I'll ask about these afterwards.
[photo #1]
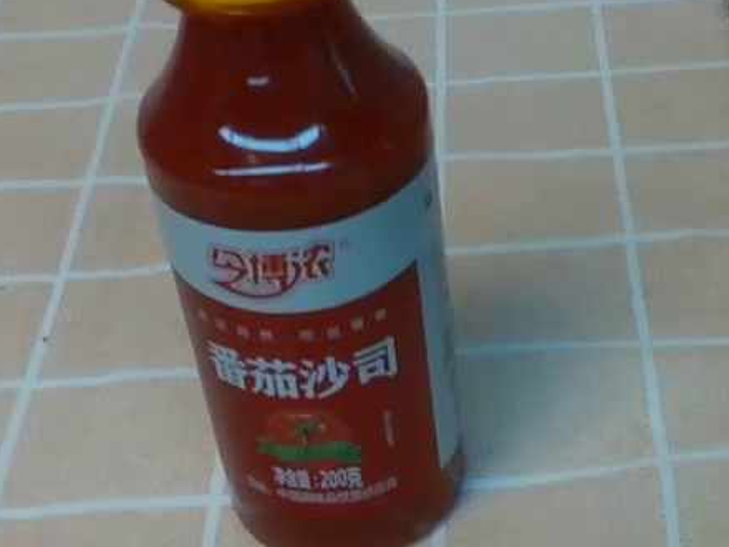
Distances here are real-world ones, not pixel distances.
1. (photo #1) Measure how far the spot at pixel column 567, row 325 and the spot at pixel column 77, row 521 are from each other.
0.122 metres.
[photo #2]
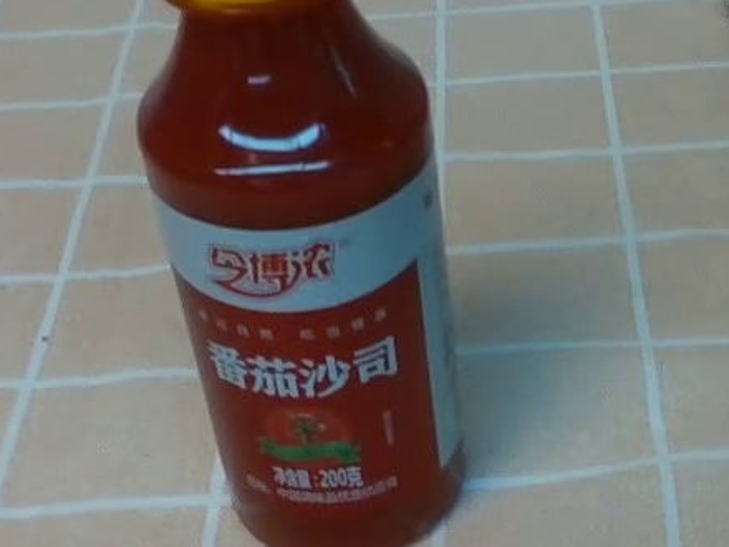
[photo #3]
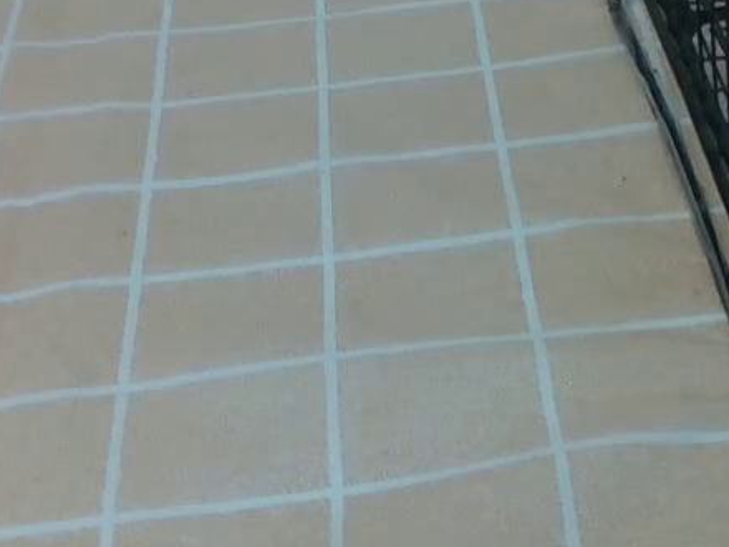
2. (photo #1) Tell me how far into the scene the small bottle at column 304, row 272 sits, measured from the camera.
0.261 metres.
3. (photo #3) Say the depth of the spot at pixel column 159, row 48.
0.479 metres.
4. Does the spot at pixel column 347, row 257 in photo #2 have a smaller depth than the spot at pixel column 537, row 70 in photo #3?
Yes.
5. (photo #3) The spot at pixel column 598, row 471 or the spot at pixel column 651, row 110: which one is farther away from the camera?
The spot at pixel column 651, row 110.
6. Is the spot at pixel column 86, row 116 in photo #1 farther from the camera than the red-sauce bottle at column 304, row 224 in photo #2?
Yes.
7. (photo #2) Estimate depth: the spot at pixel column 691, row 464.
0.319 metres.
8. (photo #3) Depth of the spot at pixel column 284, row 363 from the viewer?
0.359 metres.
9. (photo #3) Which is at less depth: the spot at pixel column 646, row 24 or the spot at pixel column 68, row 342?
The spot at pixel column 68, row 342.
